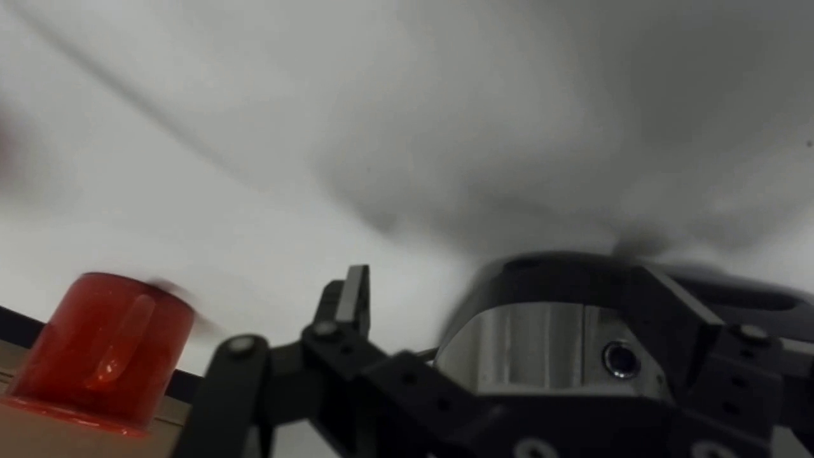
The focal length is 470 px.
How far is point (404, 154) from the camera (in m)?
0.147
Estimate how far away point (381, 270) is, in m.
0.217
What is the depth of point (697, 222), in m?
0.149
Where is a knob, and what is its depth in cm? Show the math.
Position in the image: (619, 359)
Edge pixels: (608, 372), (631, 349)
Apparent span = √((631 − 608)² + (372 − 349)²) = 33 px
Actual span ≈ 1.1 cm
Depth = focal length × actual span ÷ apparent span = 470 × 1.1 ÷ 33 = 15.7 cm
